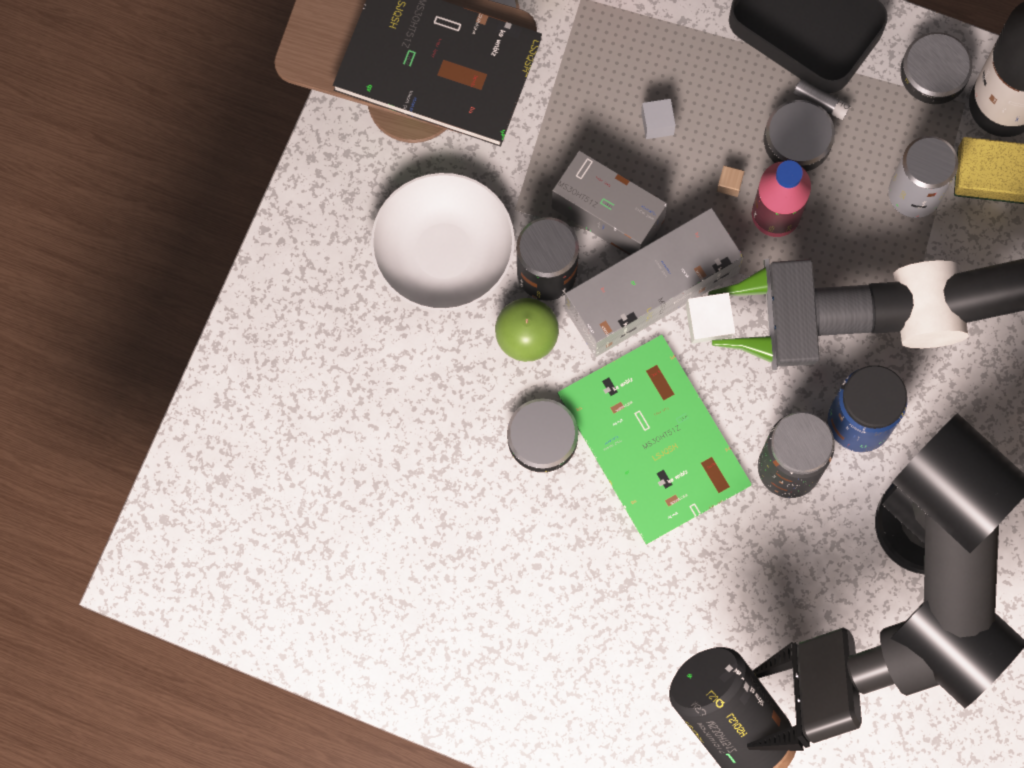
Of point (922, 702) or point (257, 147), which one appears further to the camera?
point (257, 147)

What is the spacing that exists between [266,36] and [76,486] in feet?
2.534

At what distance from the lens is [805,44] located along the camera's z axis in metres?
2.900

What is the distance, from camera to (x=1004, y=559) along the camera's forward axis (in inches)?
108.21

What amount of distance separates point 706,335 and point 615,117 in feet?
1.169

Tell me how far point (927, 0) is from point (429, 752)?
4.635 ft

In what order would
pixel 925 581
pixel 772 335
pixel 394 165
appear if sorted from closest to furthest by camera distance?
pixel 925 581
pixel 772 335
pixel 394 165

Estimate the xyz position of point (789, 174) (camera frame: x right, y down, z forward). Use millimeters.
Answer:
(324, -244, 2699)

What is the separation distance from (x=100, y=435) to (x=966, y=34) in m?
1.437

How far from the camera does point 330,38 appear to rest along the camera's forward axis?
271.8cm

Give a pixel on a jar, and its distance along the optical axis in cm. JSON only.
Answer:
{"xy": [867, 408], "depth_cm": 265.4}

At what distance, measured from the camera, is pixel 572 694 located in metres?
2.717

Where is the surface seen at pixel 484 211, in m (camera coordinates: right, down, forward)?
(-0.034, -0.211, 2.837)

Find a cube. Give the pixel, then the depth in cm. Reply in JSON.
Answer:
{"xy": [710, 318], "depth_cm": 268.1}

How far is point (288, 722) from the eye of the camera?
3.408 meters

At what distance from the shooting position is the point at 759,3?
2.913 meters

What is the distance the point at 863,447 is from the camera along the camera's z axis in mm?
2747

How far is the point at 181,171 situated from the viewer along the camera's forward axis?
361.0 cm

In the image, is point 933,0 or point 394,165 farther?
point 933,0
